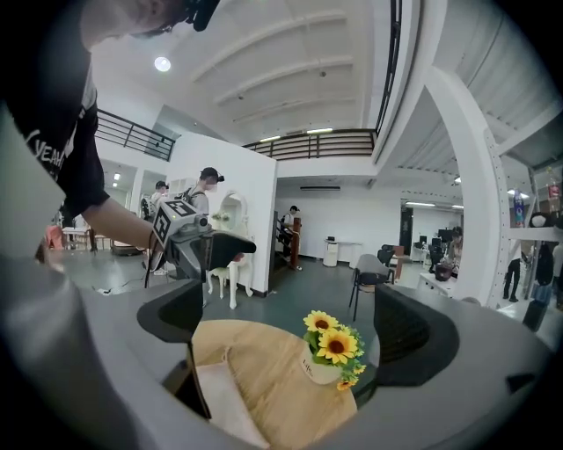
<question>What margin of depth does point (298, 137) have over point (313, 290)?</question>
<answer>~1.25 metres</answer>
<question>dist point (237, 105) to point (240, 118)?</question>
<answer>~0.71 metres</answer>
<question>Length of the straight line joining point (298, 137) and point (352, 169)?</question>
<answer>~1.78 metres</answer>
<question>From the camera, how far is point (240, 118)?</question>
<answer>~5.19 metres</answer>
